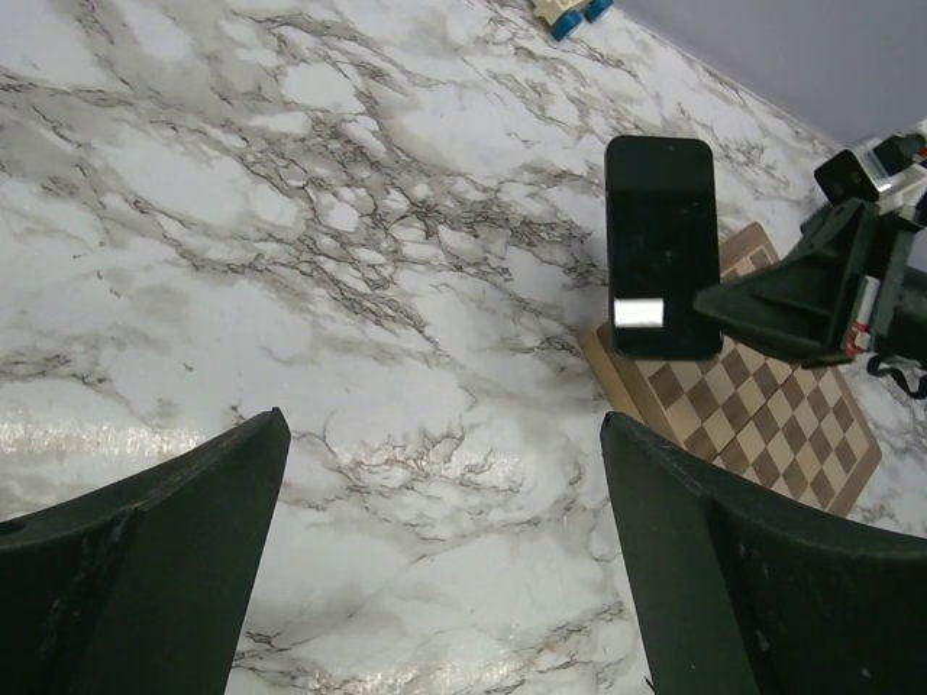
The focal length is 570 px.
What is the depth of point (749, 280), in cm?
34.6
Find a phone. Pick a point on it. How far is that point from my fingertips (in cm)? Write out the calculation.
Where the fingertips would meet: pixel (443, 426), depth ≈ 14.9 cm
Phone: pixel (661, 246), depth ≈ 35.5 cm
Ahead = object depth - fingertip depth = 35.5 - 14.9 = 20.6 cm
Right of the fingertips ≈ 12.8 cm
Down from the fingertips ≈ -8.6 cm
Total distance = √(ahead² + right² + down²) = √(20.6² + 12.8² + (-8.6)²) = 25.7 cm
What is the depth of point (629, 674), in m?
0.403
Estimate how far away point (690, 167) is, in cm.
36.5
